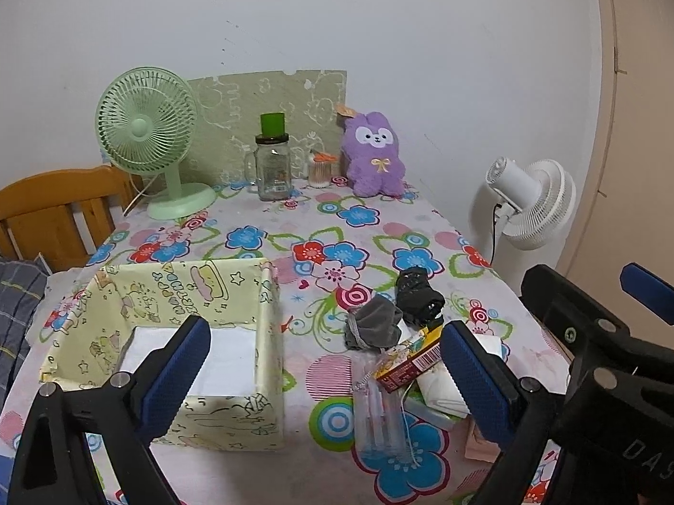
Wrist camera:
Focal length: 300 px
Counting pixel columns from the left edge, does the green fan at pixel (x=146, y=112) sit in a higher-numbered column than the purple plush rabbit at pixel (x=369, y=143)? no
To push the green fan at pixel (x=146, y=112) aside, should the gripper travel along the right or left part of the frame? left
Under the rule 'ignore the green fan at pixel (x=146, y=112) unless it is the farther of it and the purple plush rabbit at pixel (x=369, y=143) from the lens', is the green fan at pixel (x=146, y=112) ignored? yes
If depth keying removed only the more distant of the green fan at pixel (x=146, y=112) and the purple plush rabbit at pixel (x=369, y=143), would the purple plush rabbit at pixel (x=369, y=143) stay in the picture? no
